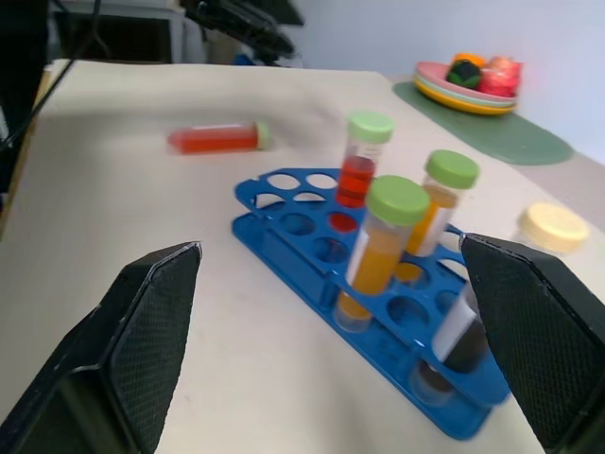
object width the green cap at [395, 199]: 1.2 inches
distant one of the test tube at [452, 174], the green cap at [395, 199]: the test tube
